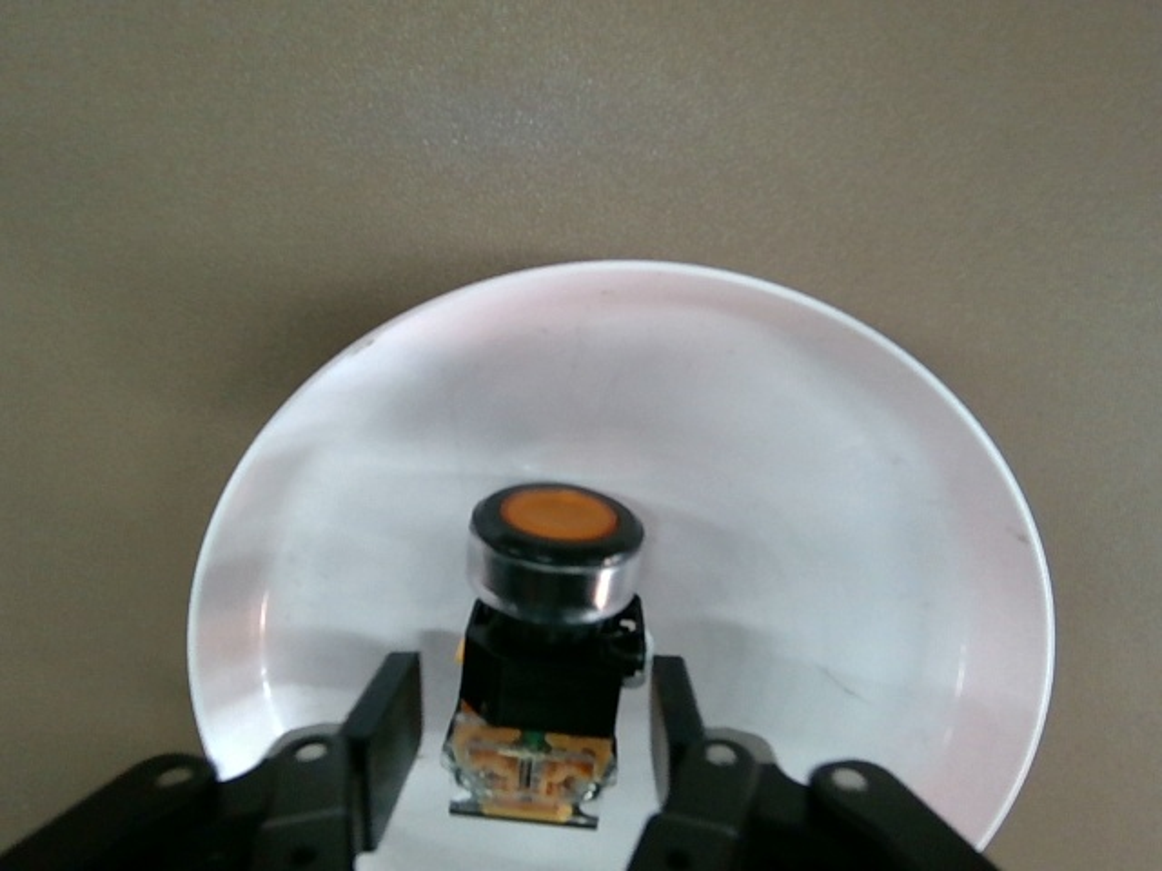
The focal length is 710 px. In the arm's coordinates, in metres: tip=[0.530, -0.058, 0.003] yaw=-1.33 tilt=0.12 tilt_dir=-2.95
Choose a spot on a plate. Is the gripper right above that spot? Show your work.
Plate: at (845, 579)
Spot straight below the gripper: (539, 693)
Offset right in the picture ~ 0.071 m
Offset up in the picture ~ 0.026 m
Picture right, in the arm's axes = (cos(yaw), sin(yaw)) = (cos(-1.33), sin(-1.33)) = (0.238, -0.971)
Picture up, in the arm's axes = (-sin(yaw), cos(yaw)) = (0.971, 0.238)
Move = offset right * picture right + offset up * picture up = 0.071 * (0.238, -0.971) + 0.026 * (0.971, 0.238) = (0.042, -0.063) m
Target = tip + move = (0.530, -0.058) + (0.042, -0.063) = (0.572, -0.121) m
Length of the move = sqrt(0.042**2 + (-0.063)**2) = 0.076 m
Lined up (within 0.02 m)? 0.076 >= 0.02, so no
